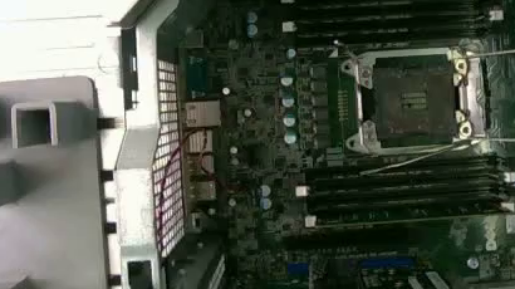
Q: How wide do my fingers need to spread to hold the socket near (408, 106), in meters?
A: My estimate is 0.056m.
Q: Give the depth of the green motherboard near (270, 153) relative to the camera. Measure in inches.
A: Around 14.2in.
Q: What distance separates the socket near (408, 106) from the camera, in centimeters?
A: It's about 36.2cm away.
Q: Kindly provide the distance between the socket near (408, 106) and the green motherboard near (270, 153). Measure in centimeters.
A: 10.6cm
